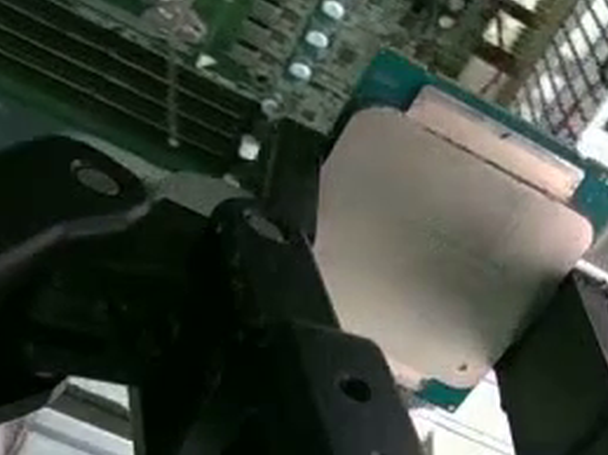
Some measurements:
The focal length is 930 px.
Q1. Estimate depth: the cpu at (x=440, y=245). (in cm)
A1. roughly 14.6 cm

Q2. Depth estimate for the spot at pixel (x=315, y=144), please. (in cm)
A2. roughly 14.5 cm

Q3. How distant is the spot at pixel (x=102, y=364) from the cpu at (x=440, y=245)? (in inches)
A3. roughly 2.4 in

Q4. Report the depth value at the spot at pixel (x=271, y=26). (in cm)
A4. roughly 37.9 cm

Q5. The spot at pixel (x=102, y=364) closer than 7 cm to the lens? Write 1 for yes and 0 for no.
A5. 0

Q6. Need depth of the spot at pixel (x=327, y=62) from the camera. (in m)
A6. roughly 0.386 m

